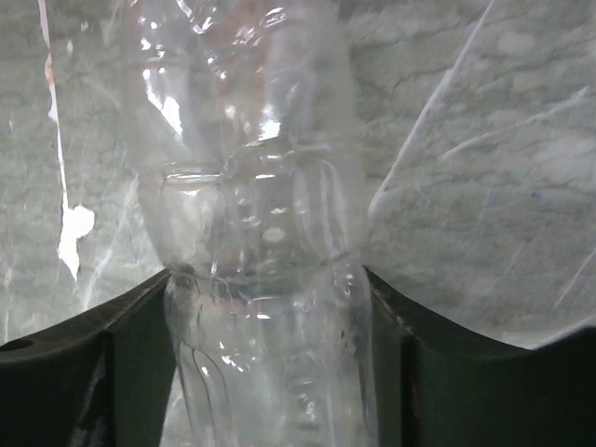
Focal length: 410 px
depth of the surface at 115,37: 13 centimetres.
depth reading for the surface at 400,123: 13 centimetres.
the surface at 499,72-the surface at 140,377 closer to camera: The surface at 140,377.
